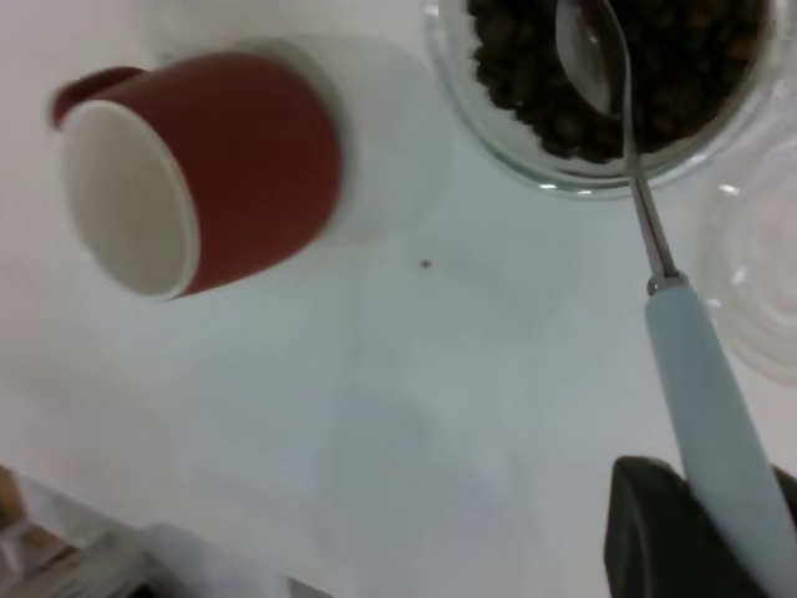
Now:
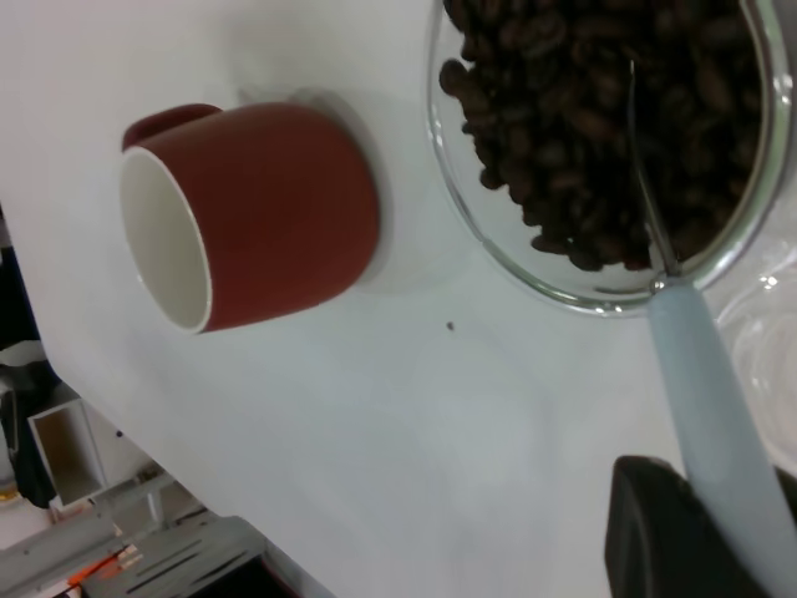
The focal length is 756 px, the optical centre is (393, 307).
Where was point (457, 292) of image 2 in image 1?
[434, 227]
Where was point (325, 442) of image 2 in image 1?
[278, 415]
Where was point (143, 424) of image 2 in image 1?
[33, 446]
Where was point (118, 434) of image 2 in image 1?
out of view
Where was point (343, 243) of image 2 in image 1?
[315, 190]
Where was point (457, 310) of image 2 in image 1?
[433, 246]
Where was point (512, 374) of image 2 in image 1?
[497, 299]
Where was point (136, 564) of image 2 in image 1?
out of view
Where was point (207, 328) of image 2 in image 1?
[190, 287]
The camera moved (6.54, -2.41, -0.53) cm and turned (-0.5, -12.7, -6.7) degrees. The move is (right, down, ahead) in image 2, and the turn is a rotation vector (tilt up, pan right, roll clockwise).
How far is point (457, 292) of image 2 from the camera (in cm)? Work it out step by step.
Same point in image 1: (434, 227)
Lens distortion: small
With the camera's turn undone = (434, 227) rotated by (0.5, 12.7, 6.7) degrees = (617, 233)
Shift in x = 617 - 457 = 160 px
Pixels from centre = 617 - 393 = 224 px
Depth = (focal length · move right - pixels from centre · move ahead) / shift = (756 · 6.54 - 224 · (-0.53)) / 160 = (4944.24 - (-118.72)) / 160 = 5062.96 / 160 = 31.6 cm
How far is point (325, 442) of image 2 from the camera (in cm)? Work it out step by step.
Same point in image 1: (278, 415)
Lens distortion: small
With the camera's turn undone = (278, 415) rotated by (0.5, 12.7, 6.7) degrees = (435, 403)
Shift in x = 435 - 325 = 110 px
Pixels from centre = 435 - 393 = 42 px
Depth = (focal length · move right - pixels from centre · move ahead) / shift = (756 · 6.54 - 42 · (-0.53)) / 110 = (4944.24 - (-22.26)) / 110 = 4966.5 / 110 = 45.1 cm
